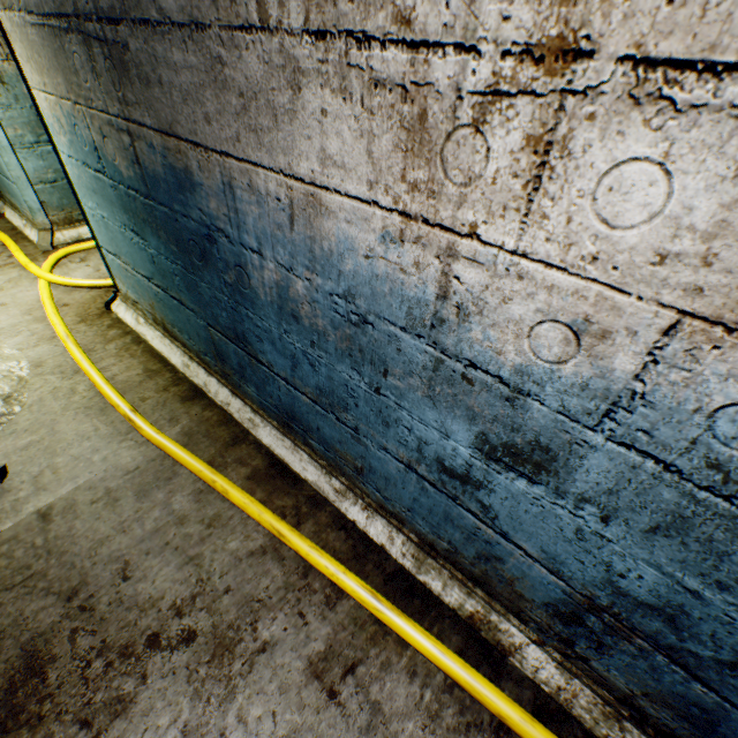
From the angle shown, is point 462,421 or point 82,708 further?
point 82,708

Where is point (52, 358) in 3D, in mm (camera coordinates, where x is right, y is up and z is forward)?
(-2389, 83, 2785)

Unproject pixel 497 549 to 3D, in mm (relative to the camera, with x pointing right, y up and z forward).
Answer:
(483, -678, 1387)

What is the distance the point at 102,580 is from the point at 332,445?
1211 mm

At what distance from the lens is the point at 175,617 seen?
5.29 feet

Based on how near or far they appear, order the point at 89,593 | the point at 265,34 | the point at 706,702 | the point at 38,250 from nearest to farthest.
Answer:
the point at 265,34
the point at 706,702
the point at 89,593
the point at 38,250

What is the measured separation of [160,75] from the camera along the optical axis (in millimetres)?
1330

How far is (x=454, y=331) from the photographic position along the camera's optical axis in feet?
3.36

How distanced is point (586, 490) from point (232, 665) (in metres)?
1.53

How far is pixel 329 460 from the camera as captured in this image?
200 centimetres

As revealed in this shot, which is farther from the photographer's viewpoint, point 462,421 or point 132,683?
point 132,683

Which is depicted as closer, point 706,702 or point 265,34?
point 265,34

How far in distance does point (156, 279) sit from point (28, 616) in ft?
6.03

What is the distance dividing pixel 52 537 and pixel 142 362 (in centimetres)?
133

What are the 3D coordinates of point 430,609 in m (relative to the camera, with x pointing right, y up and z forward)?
(0.28, -1.10, 1.69)

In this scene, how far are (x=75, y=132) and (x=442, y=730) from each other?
3.41m

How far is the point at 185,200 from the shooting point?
165 cm

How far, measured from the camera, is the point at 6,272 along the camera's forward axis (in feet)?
12.0

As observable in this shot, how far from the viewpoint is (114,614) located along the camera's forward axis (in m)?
1.61

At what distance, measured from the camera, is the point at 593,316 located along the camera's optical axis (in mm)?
770

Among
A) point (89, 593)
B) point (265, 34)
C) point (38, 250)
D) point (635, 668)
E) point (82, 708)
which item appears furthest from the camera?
point (38, 250)

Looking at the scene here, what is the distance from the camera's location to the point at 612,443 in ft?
2.88

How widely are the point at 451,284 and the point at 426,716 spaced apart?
1.63 meters
